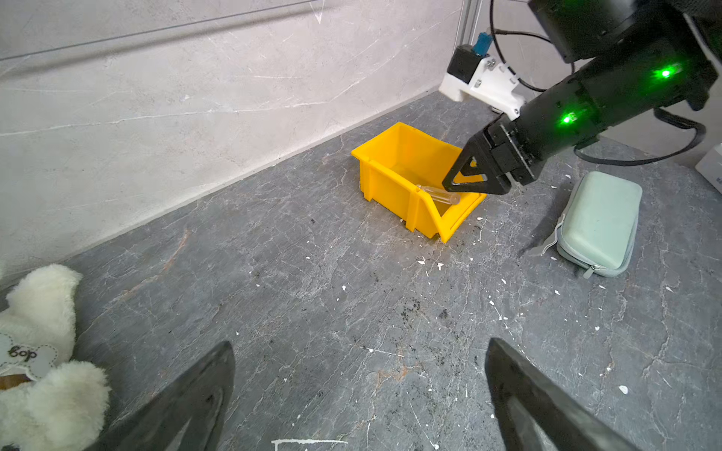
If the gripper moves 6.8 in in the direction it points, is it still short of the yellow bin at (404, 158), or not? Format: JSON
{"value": true}
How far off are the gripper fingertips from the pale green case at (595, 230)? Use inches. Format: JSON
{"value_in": 15.7}
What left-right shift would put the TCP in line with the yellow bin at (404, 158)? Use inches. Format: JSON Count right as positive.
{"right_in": 3.2}
